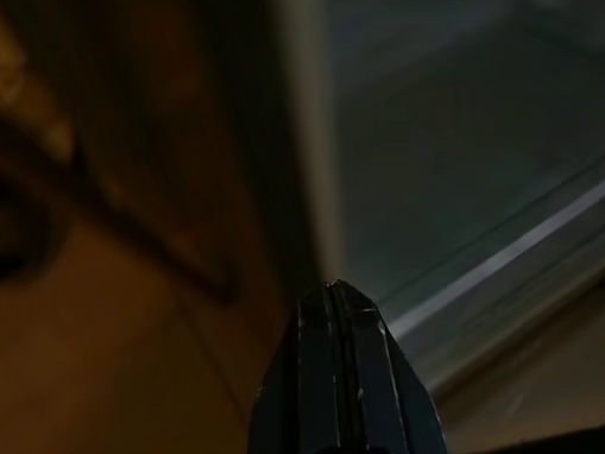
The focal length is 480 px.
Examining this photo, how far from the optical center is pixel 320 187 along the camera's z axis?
6.76 inches

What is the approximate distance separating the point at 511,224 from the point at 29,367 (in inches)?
30.77

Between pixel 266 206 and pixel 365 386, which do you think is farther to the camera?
pixel 266 206

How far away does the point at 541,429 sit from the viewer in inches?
22.14

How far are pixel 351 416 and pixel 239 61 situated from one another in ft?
0.30

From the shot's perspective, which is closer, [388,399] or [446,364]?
[388,399]

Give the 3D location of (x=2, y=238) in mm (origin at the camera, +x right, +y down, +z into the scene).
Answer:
(-537, 20, 828)

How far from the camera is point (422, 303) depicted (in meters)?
0.37

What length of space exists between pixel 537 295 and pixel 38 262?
82.3cm

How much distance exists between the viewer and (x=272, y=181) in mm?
159

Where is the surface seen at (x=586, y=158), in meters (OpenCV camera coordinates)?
(0.268, -0.065, 0.445)

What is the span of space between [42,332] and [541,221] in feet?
2.58

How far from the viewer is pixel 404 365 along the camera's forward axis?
7.7 cm

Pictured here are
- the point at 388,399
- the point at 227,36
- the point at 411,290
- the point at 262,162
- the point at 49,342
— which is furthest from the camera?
the point at 49,342

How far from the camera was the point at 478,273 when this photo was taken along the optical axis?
37.8 centimetres

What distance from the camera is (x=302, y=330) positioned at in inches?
3.36

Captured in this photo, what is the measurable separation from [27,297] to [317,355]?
2.946ft

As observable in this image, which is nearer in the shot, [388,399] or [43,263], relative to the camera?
[388,399]

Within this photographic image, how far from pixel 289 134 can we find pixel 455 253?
0.29m

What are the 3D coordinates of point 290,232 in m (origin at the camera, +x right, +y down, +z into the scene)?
(-0.004, 0.002, 0.182)

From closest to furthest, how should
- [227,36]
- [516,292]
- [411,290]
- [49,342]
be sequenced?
[227,36]
[411,290]
[516,292]
[49,342]

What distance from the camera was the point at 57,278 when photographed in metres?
0.84

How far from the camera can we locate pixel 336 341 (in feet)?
0.27
